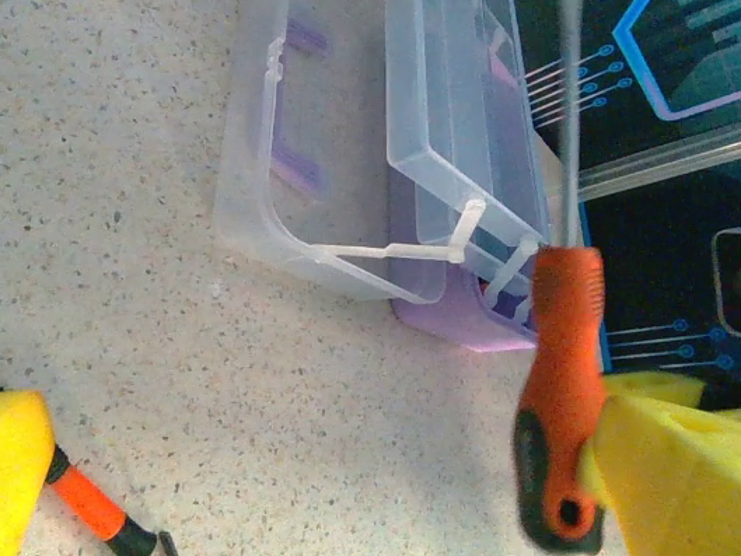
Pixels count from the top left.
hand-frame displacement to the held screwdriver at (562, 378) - 3.0 inches to the right, 2.0 inches down, 2.6 inches forward.
